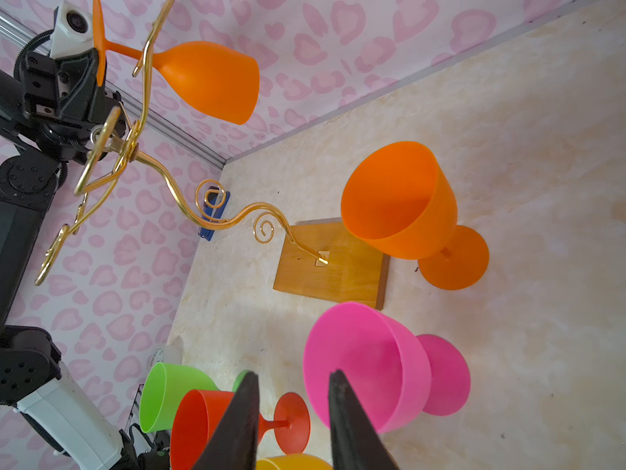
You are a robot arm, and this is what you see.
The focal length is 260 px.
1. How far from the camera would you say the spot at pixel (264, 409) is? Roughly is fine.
I'd estimate 429 millimetres.
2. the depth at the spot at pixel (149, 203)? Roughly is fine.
Maybe 789 millimetres.
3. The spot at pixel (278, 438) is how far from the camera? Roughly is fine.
Approximately 392 millimetres.
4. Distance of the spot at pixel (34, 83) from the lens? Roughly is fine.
It's 277 millimetres away.
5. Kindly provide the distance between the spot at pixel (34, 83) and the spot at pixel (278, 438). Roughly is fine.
Best guess: 538 millimetres.
